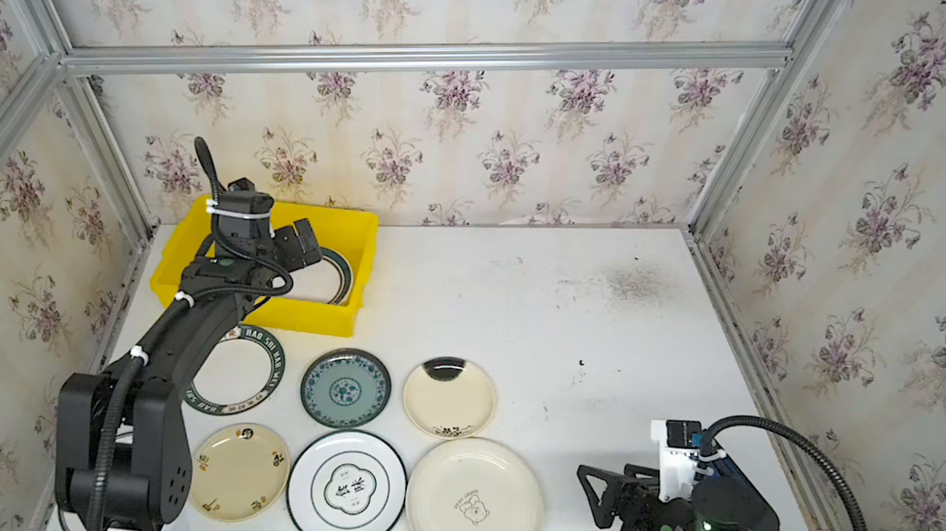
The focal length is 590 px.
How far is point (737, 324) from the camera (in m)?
1.156
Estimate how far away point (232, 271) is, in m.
0.660
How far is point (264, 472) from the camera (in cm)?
88.7
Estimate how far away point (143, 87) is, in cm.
109.5
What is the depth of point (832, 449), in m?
0.930
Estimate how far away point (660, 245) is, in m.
1.239
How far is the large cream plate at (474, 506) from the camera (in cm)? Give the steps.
Edges: (405, 506), (544, 506)
Real size: about 20.2 cm
Size in pixels = 544 - 405 = 139 px
Depth = focal length * real size / size in pixels = 590 * 20.2 / 139 = 85.7 cm
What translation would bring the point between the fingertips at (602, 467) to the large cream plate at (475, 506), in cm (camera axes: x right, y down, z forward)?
-15.2, 8.8, 10.2
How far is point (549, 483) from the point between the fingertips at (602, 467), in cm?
14.6
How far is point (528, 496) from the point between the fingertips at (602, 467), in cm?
14.9
